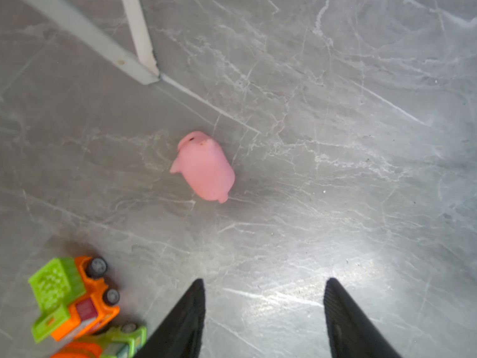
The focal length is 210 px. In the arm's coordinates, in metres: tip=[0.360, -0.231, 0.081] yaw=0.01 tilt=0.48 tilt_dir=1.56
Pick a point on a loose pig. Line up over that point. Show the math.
Loose pig: at (205, 166)
Spot straight below the gripper: (263, 241)
Gap right in the picture ≈ -0.036 m
Gap up in the picture ≈ 0.053 m
Picture right, in the arm's axes = (cos(yaw), sin(yaw)) = (cos(0.01), sin(0.01)) = (1.000, 0.010)
Picture up, in the arm's axes = (-sin(yaw), cos(yaw)) = (-0.010, 1.000)
Move = gap right × picture right + gap up × picture up = -0.036 × (1.000, 0.010) + 0.053 × (-0.010, 1.000) = (-0.037, 0.053) m
Goal = tip + move = (0.360, -0.231) + (-0.037, 0.053) = (0.323, -0.178) m
Distance to move = √((-0.037)² + 0.053²) = 0.065 m
Lined up already (within 0.02 m)? 0.065 ≥ 0.02, so no
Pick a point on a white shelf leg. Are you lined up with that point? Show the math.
White shelf leg: at (139, 31)
Spot straight below the gripper: (263, 241)
Gap right in the picture ≈ -0.089 m
Gap up in the picture ≈ 0.147 m
Picture right, in the arm's axes = (cos(yaw), sin(yaw)) = (cos(0.01), sin(0.01)) = (1.000, 0.010)
Picture up, in the arm's axes = (-sin(yaw), cos(yaw)) = (-0.010, 1.000)
Move = gap right × picture right + gap up × picture up = -0.089 × (1.000, 0.010) + 0.147 × (-0.010, 1.000) = (-0.090, 0.146) m
Goal = tip + move = (0.360, -0.231) + (-0.090, 0.146) = (0.270, -0.085) m
Distance to move = √((-0.090)² + 0.146²) = 0.172 m
Lined up (within 0.02 m)? 0.172 ≥ 0.02, so no
